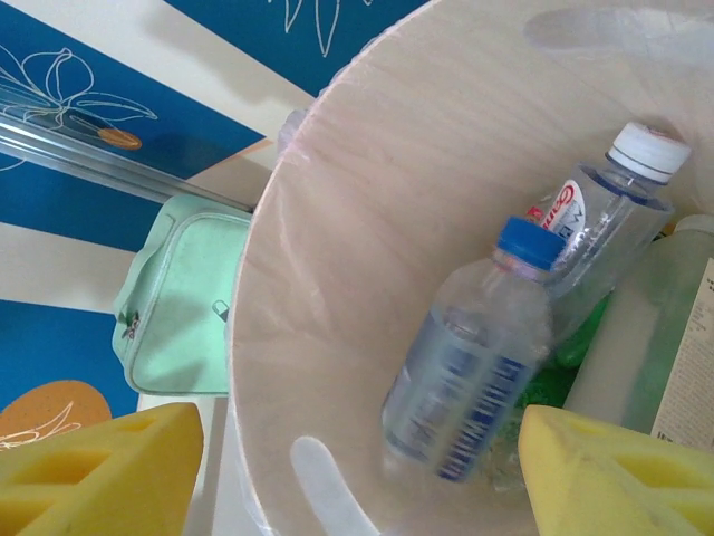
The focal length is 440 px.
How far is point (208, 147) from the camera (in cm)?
65.5
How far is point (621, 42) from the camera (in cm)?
17.0
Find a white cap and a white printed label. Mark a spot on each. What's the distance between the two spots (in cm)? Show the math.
White cap: pixel (640, 150), depth ~ 21.2 cm
White printed label: pixel (563, 218), depth ~ 22.9 cm
Gap in the image plane ~ 4.3 cm
Depth gap = 22.9 - 21.2 = 1.7 cm
Straight-line distance = sqrt(gap in the image plane**2 + depth gap**2) = sqrt(4.3**2 + 1.7**2) = 4.6 cm
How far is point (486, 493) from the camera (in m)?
0.27
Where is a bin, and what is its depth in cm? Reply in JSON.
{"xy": [466, 112], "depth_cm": 24.9}
